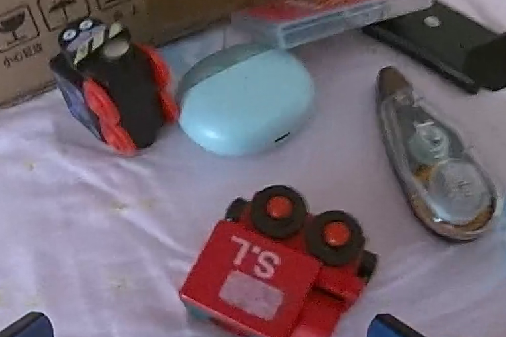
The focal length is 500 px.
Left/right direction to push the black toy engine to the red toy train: right.
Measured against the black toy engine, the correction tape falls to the right in the image.
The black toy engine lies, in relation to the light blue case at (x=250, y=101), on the left side of it in the image.
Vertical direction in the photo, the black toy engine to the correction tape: down.
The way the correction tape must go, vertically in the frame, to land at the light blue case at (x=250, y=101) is up.
